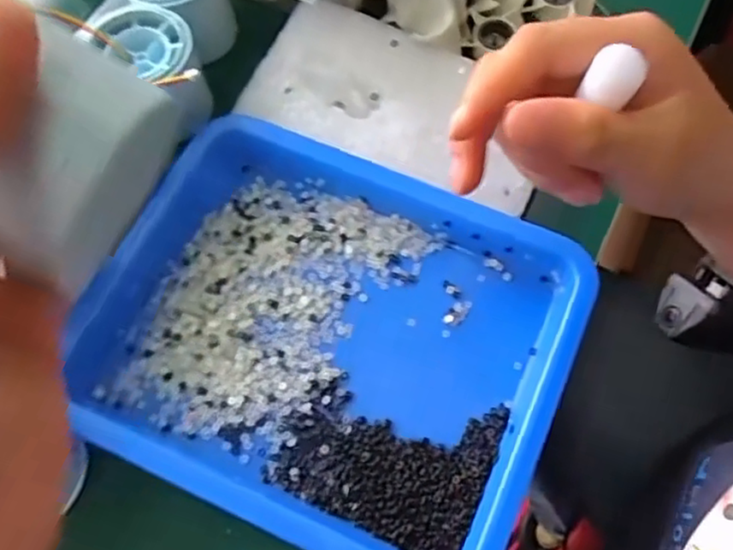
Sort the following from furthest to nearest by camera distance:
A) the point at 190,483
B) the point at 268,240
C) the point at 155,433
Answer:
the point at 268,240 → the point at 155,433 → the point at 190,483

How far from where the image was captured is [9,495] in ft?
0.408

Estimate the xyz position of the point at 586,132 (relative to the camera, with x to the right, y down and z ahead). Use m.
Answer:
(0.067, -0.044, 0.196)

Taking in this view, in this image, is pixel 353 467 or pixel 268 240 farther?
pixel 268 240

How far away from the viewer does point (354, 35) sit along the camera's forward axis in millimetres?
367

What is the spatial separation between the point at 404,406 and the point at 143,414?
0.123 metres

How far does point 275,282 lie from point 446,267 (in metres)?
0.088

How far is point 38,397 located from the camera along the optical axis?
0.145 m

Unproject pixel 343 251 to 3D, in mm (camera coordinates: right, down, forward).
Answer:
(-12, -12, 344)

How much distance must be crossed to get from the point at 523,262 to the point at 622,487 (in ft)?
1.060

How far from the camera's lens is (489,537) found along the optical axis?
0.887 feet

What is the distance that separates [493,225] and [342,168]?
0.083 metres

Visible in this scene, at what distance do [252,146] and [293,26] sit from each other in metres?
0.076

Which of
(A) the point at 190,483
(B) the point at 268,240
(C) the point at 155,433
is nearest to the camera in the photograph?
(A) the point at 190,483

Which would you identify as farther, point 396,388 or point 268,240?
point 268,240

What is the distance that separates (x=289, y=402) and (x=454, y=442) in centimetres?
8.0

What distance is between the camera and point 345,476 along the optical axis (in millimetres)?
300

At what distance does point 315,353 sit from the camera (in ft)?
1.062

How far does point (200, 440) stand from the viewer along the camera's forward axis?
0.314 meters

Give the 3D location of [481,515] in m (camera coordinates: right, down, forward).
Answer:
(0.049, 0.103, 0.282)

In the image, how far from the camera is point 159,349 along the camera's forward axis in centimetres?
33.1

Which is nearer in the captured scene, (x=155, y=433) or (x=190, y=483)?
(x=190, y=483)

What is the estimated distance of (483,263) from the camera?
335 mm
